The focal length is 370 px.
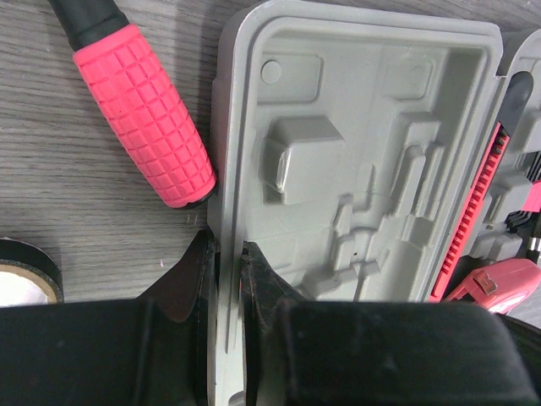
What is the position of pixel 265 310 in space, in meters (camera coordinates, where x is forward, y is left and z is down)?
(0.075, 0.001, 0.022)

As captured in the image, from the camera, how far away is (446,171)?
0.589ft

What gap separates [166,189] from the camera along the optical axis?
114 mm

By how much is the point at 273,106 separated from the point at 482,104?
0.097 metres

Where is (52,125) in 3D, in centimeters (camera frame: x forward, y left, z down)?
(10.4, 6.6, -2.3)

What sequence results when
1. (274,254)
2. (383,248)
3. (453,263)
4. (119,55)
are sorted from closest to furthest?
1. (119,55)
2. (274,254)
3. (383,248)
4. (453,263)

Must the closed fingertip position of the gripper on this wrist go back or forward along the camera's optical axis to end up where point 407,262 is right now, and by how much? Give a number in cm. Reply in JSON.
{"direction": "forward", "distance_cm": 5.6}

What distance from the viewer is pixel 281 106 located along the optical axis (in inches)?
5.29

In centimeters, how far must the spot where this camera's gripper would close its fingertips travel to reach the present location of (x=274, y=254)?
2.5

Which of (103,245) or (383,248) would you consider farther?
(383,248)

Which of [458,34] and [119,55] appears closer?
[119,55]

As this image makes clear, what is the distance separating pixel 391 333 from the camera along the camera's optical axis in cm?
3.4

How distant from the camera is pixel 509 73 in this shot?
16.9 cm

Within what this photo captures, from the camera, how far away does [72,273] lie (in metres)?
0.127

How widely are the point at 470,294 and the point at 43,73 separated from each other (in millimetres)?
266

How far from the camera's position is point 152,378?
4.2cm

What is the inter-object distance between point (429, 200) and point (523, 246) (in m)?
0.129

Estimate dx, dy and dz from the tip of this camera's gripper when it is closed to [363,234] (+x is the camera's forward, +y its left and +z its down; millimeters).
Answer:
(33, -61, -3)

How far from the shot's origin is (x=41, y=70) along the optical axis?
9.7 cm

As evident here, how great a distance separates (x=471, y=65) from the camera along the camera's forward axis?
0.523 feet

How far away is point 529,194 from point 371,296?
12.8 cm

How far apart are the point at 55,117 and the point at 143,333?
0.304 ft

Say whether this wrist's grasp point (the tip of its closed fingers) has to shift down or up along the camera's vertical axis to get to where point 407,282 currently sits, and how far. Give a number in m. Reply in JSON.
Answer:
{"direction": "down", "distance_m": 0.025}

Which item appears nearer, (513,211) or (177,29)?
(177,29)

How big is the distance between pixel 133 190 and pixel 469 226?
185 mm

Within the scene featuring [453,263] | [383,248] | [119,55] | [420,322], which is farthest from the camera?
[453,263]

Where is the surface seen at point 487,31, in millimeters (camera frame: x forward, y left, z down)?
(152, -85, -68)
